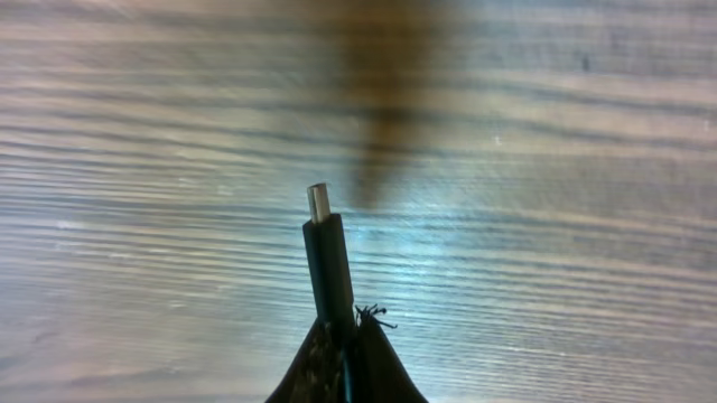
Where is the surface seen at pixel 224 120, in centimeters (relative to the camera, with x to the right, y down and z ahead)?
(-3.9, -2.4, 10.8)

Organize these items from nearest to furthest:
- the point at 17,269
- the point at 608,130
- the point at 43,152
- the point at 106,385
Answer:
the point at 608,130 < the point at 43,152 < the point at 17,269 < the point at 106,385

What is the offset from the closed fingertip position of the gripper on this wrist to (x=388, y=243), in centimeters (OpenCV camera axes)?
(1.1, -2.0, 2.8)

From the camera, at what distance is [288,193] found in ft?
0.38

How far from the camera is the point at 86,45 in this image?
0.10 m

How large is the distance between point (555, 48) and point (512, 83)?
0.01 meters

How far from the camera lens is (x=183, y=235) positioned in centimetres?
13.0

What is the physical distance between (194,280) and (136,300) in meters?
0.03

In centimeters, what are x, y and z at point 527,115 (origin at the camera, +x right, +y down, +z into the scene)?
(4.7, -2.3, 9.8)

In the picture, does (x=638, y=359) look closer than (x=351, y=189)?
No

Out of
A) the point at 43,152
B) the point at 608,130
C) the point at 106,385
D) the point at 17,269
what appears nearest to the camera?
the point at 608,130

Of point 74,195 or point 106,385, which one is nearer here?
point 74,195

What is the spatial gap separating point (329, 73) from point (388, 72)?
0.62 inches

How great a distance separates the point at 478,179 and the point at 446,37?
41 mm

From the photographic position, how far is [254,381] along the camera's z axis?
0.17m

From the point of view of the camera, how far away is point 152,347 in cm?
16.2

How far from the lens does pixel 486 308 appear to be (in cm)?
13.2

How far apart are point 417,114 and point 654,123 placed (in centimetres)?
6.3

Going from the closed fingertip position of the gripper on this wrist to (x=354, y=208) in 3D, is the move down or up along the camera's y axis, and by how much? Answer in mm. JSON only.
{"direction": "up", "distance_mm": 32}

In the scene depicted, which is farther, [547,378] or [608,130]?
[547,378]

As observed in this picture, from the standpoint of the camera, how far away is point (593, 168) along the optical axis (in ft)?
0.34

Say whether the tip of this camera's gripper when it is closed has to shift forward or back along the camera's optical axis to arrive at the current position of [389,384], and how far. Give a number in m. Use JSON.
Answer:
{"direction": "back", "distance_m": 0.036}

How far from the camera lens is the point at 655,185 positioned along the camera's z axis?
104 mm

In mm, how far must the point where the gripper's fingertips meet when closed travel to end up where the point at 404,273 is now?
39

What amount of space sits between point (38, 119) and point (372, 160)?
10.6 cm

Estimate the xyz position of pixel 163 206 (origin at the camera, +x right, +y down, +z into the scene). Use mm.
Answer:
(-66, 2, 125)

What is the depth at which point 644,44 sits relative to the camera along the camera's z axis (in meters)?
0.09
